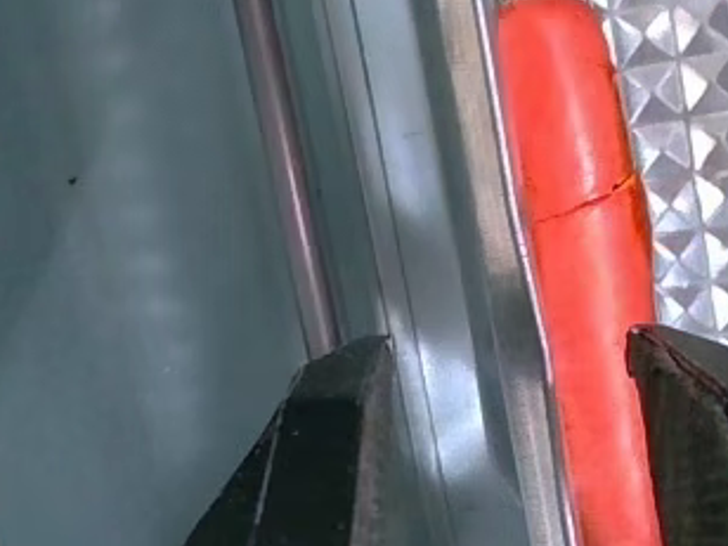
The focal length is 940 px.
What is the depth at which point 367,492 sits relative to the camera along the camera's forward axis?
7.4 cm

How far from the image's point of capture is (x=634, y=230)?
0.108m

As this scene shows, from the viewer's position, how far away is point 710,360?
0.086 m

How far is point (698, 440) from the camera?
75 mm

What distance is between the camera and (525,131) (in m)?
0.109

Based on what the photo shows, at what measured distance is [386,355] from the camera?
0.103m

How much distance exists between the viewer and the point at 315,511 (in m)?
0.069

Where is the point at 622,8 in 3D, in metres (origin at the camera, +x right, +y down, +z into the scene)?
(0.075, -0.076, 0.266)

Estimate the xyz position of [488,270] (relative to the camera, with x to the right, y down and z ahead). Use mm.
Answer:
(13, 0, 97)

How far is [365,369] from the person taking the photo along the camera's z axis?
0.302 feet

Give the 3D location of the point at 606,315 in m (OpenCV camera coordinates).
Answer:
(0.028, 0.005, 0.106)

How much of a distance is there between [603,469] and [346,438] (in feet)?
0.139

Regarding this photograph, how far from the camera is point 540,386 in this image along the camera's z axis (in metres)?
0.097
